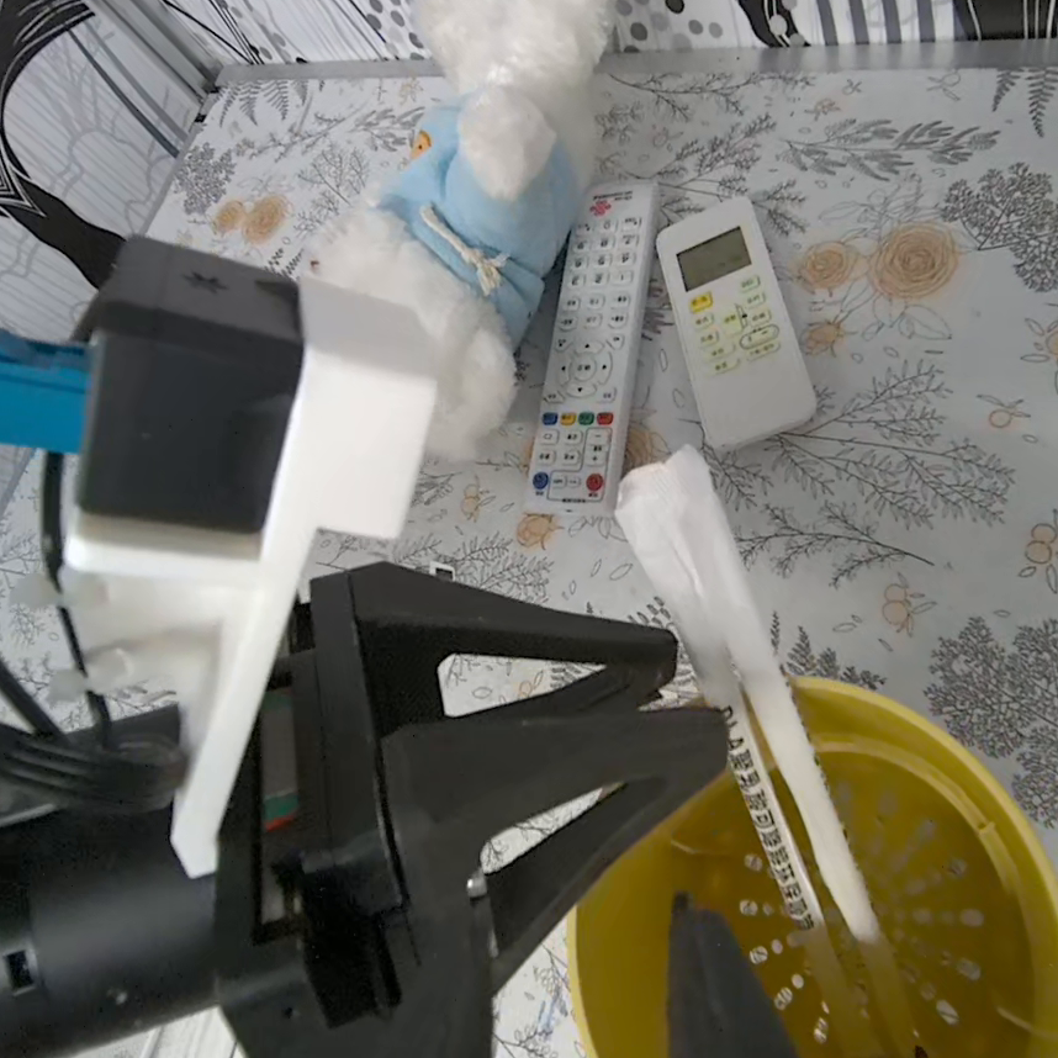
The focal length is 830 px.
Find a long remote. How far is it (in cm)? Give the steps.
Pixel: (596, 338)
Opposite edges: (568, 507), (621, 183)
Size in the image = √((621 − 568)² + (507 − 183)²) = 328 px
Physical size ≈ 17.5 cm
Distance = focal length × physical size ÷ size in the image = 830 × 17.5 ÷ 328 = 44.3 cm
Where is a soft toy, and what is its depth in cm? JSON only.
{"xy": [456, 241], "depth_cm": 40.4}
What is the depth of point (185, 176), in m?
0.681
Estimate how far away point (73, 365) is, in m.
0.113
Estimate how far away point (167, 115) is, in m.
0.756
